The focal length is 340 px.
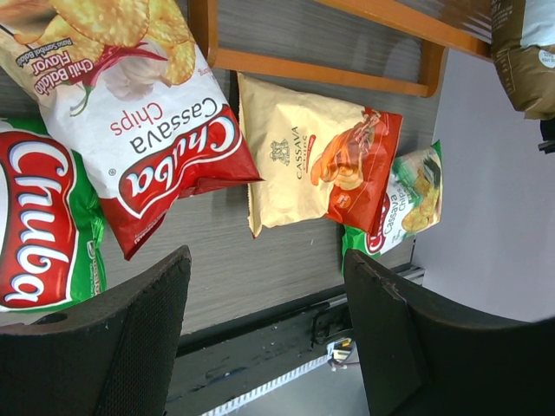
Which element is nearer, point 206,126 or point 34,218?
point 34,218

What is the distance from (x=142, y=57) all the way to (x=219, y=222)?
8.59 inches

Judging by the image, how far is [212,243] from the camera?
1.413 ft

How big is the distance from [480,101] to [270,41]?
543 mm

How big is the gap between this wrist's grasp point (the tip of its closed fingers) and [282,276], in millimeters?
390

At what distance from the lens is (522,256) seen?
27.36 inches

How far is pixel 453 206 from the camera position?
793 mm

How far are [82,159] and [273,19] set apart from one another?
0.944ft

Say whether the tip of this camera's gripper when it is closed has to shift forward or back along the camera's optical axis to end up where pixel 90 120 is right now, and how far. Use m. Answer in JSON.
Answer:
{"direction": "forward", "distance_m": 0.091}

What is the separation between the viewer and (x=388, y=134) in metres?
0.50

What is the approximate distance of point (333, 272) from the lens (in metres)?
0.61

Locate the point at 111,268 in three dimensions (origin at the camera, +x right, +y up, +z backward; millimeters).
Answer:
(-176, -61, -356)

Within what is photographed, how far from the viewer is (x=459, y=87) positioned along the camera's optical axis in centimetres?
75.3

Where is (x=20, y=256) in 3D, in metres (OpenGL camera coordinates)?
(-0.178, -0.032, -0.232)

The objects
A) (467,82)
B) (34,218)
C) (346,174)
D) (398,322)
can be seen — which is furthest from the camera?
(467,82)

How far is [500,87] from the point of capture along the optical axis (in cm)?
69.5

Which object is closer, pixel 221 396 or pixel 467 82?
pixel 221 396

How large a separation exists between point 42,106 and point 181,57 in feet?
0.36

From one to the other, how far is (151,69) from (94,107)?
0.06 metres

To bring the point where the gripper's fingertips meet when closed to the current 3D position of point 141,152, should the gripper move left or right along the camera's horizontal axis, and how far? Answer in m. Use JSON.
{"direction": "left", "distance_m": 0.105}

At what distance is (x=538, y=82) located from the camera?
15.53 inches

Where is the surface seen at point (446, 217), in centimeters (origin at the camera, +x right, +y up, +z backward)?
(40.0, -1.9, -80.8)

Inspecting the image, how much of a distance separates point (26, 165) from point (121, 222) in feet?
0.27

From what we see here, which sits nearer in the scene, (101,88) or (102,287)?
(101,88)

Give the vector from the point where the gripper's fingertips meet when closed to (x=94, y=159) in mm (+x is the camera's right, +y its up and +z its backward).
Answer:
(-132, 56, -101)

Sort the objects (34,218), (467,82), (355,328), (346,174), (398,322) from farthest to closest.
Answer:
1. (467,82)
2. (346,174)
3. (34,218)
4. (355,328)
5. (398,322)

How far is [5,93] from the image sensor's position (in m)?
0.27
